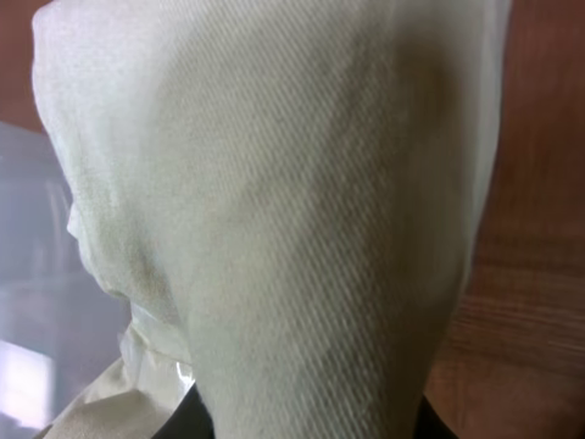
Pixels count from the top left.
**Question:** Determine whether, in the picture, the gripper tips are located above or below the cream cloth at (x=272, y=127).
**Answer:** below

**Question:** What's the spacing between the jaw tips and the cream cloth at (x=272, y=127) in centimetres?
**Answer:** 5.7

